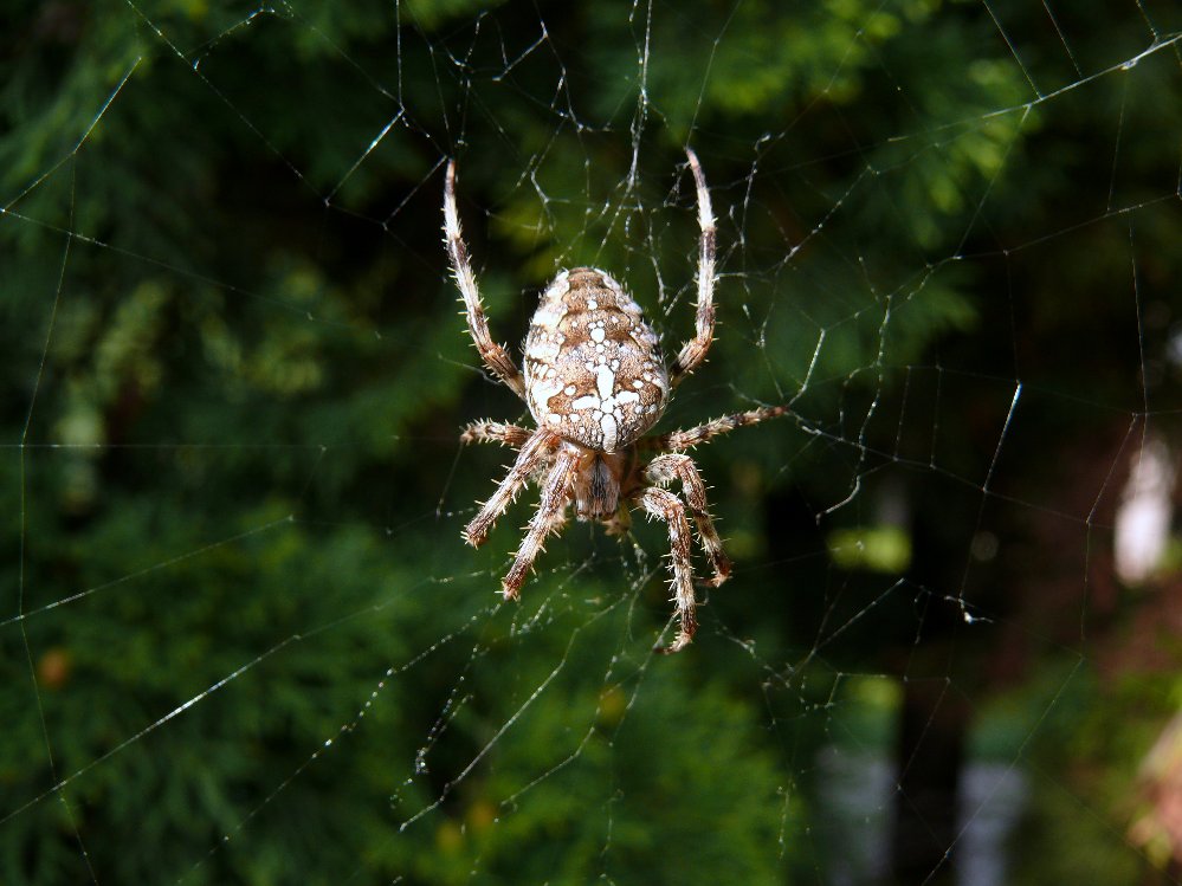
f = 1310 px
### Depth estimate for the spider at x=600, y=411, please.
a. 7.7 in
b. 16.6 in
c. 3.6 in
c. 3.6 in

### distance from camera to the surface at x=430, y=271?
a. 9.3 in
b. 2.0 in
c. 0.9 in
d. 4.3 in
d. 4.3 in

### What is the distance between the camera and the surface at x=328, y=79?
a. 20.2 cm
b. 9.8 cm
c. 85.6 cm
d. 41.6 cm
b. 9.8 cm

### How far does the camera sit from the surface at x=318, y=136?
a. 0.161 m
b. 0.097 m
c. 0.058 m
b. 0.097 m

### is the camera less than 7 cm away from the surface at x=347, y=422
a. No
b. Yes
a. No

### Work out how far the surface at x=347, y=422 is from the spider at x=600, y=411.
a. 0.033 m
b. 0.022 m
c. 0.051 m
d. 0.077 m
b. 0.022 m

